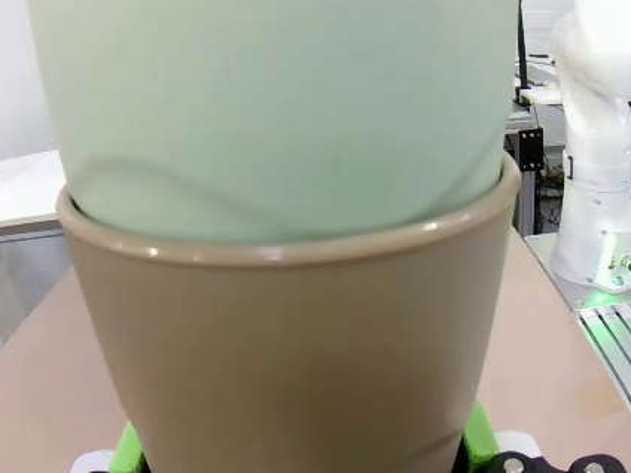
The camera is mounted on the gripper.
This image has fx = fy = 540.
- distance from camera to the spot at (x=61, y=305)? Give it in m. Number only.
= 0.607
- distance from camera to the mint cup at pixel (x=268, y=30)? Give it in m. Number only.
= 0.058
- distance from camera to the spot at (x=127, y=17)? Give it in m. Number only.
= 0.057
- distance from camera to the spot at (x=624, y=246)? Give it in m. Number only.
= 0.720
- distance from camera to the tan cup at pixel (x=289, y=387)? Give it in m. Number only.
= 0.074
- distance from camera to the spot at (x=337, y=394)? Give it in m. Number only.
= 0.076
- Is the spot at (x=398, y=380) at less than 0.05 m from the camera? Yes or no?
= No.
